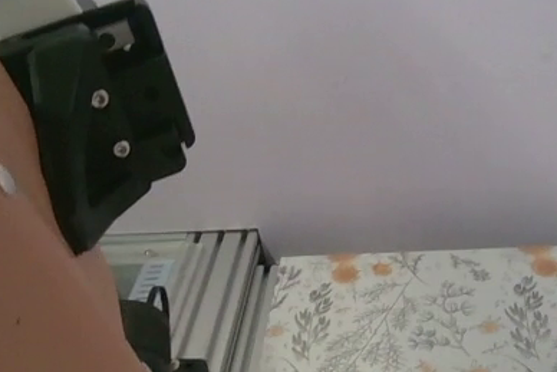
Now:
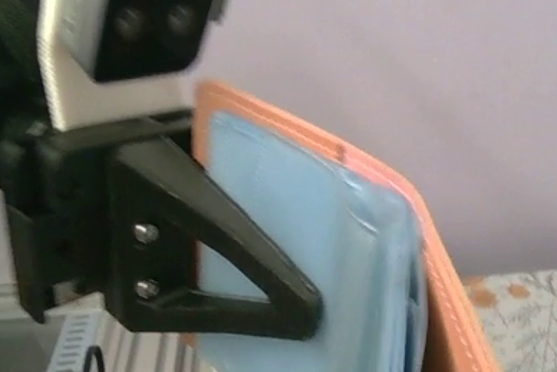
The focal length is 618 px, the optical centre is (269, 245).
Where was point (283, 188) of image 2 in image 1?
moved
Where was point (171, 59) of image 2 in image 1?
moved
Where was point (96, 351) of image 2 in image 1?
[161, 291]
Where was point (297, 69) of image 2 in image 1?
[361, 31]
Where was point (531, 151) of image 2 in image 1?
out of view
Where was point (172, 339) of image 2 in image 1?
[236, 290]
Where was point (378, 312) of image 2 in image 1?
moved
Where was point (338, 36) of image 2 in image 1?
out of view
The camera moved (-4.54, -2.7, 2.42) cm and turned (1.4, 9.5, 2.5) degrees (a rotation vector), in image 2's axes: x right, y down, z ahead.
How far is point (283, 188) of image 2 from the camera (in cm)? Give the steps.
In image 1: it moved, so can't triangulate
Estimated depth: about 17.0 cm
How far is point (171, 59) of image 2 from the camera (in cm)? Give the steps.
In image 1: it moved, so can't triangulate
Estimated depth: about 19.6 cm
